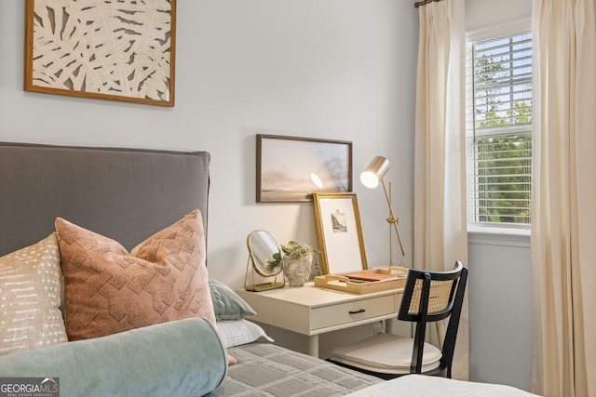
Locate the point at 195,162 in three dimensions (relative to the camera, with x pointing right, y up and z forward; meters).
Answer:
(-0.46, 0.16, 2.38)

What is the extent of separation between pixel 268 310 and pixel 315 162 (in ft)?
3.02

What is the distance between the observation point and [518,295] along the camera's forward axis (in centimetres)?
311

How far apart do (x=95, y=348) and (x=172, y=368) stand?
19 centimetres

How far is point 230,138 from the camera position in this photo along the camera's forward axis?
2680 millimetres

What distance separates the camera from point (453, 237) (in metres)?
3.29

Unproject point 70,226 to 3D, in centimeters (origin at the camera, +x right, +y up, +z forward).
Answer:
(-69, -8, 162)

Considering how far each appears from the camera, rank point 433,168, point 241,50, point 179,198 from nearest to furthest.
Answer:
point 179,198
point 241,50
point 433,168

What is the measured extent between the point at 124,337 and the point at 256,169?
1.55 metres

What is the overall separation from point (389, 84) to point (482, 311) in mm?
1552

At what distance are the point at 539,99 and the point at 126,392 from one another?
2646 millimetres

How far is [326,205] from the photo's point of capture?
303cm

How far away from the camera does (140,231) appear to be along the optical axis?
2.17 metres

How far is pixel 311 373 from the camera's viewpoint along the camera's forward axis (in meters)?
1.63

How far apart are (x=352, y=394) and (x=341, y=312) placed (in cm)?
112

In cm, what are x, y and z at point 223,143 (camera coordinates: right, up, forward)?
(-37, 27, 265)

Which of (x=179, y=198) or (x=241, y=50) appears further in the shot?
(x=241, y=50)

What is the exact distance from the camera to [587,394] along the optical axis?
8.95 ft

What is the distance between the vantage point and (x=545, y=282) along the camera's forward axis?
287 centimetres

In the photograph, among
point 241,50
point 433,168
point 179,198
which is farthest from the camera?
point 433,168

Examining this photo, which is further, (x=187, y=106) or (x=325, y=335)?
(x=325, y=335)

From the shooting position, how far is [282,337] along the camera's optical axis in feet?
9.37

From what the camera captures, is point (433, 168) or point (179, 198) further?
point (433, 168)
